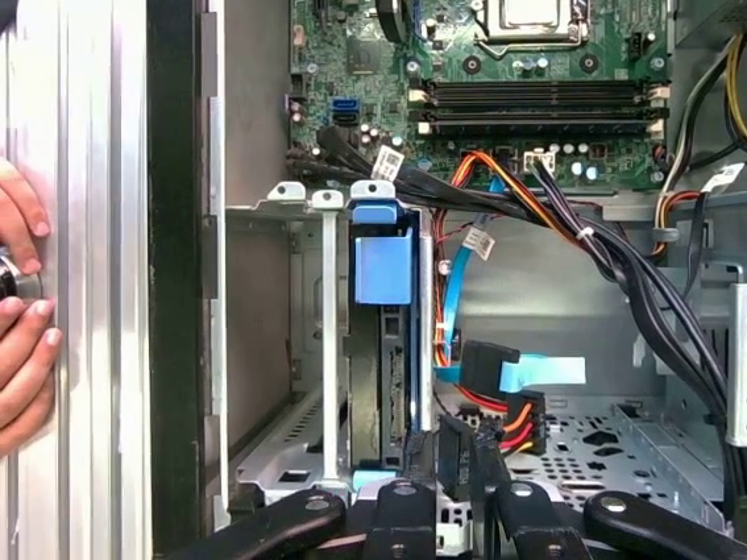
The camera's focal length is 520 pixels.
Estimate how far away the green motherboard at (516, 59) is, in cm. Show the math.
Actual size: about 24.3 cm
Edges: (293, 59), (667, 59)
Size in pixels = 667 - 293 = 374 px
Distance from the camera = focal length * actual size / size in pixels = 520 * 24.3 / 374 = 33.8 cm
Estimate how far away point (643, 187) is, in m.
0.335
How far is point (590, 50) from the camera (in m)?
0.333
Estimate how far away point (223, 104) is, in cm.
19.5
